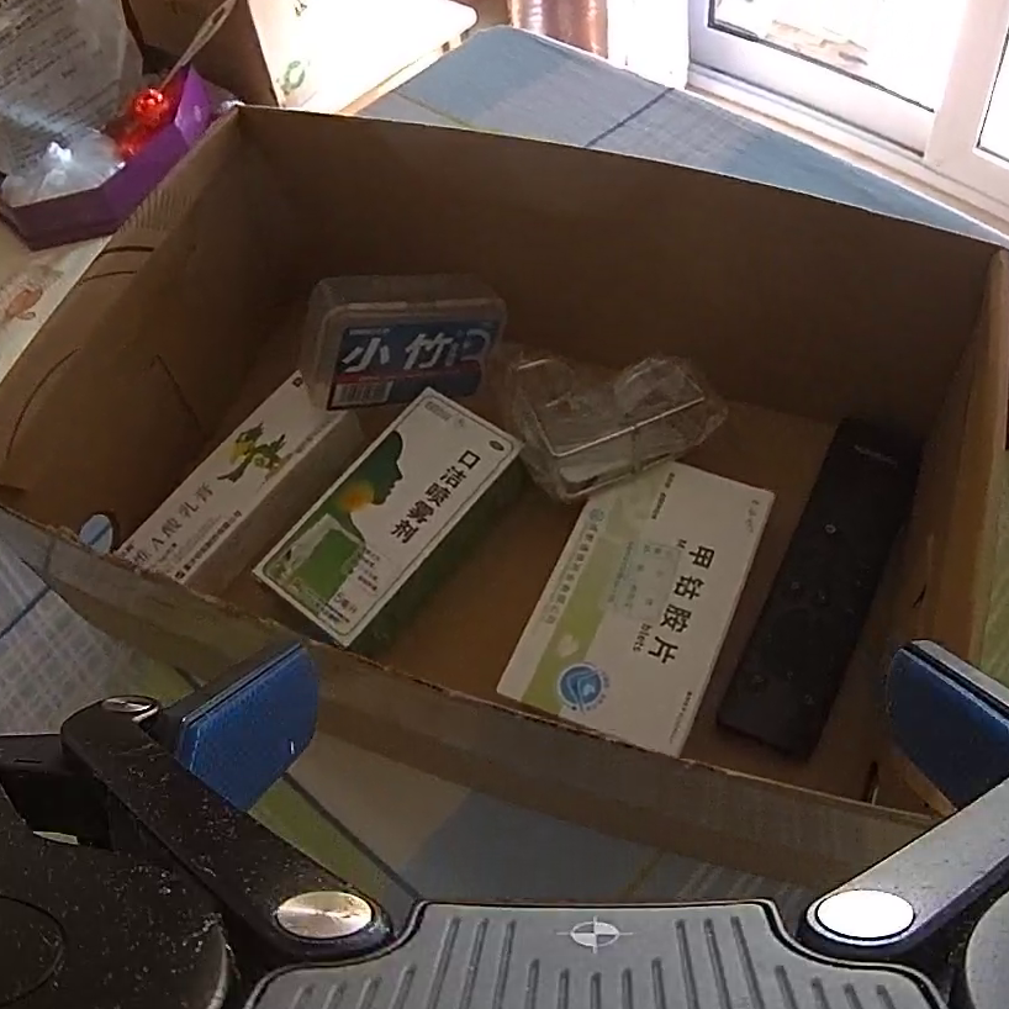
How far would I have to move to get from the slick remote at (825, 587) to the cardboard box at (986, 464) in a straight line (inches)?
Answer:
4.5 inches
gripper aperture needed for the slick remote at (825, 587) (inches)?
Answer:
1.6 inches
